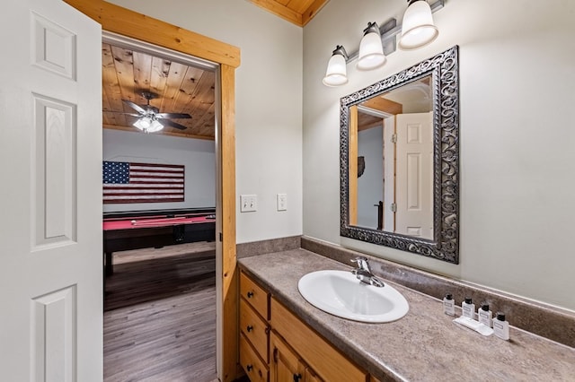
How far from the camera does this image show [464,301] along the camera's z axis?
35.1 inches

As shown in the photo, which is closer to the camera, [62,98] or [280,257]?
[62,98]

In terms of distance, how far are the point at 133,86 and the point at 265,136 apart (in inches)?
87.1

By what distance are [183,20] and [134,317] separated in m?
2.62

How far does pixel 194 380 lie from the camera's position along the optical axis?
1.59 m

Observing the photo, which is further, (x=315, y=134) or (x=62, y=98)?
(x=315, y=134)

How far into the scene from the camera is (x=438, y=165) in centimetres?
103

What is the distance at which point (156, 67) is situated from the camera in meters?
2.34

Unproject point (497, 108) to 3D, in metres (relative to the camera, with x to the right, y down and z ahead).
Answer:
(0.78, -0.31, 0.87)

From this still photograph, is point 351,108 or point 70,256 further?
point 351,108

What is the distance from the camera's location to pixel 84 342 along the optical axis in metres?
1.13

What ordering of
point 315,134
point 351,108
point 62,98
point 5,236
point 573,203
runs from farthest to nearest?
1. point 315,134
2. point 351,108
3. point 62,98
4. point 5,236
5. point 573,203

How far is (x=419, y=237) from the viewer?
1.12 meters

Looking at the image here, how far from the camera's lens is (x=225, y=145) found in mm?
1535

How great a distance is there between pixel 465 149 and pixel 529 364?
72 cm

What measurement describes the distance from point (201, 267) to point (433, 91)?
12.6ft

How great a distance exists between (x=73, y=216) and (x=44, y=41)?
750 mm

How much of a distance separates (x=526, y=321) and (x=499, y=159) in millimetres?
558

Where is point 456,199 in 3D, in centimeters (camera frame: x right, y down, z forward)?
(70, 4, 98)

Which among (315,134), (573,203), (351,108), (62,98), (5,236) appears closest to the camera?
(573,203)

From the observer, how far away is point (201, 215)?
13.6 ft

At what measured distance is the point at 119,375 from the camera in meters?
1.62

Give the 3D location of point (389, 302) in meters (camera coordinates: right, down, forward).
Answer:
(0.44, 0.49, 1.02)
